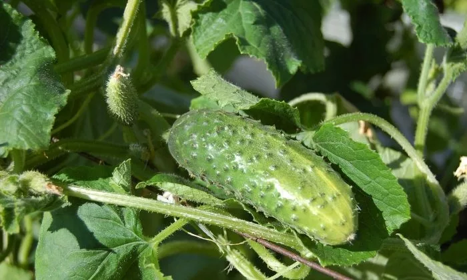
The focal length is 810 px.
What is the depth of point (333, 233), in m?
0.37
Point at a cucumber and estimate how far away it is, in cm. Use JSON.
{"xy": [265, 173], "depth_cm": 38.4}
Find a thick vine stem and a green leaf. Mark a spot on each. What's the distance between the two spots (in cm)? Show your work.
Thick vine stem: at (184, 215), depth ≈ 39.3 cm
Green leaf: at (365, 173), depth ≈ 39.9 cm
Gap across the image ≈ 9.0 cm
Depth gap = 39.9 - 39.3 = 0.6 cm
Total distance = √(gap across the image² + depth gap²) = √(9.0² + 0.6²) = 9.0 cm
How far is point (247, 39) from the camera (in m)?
0.46
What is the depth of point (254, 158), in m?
0.39
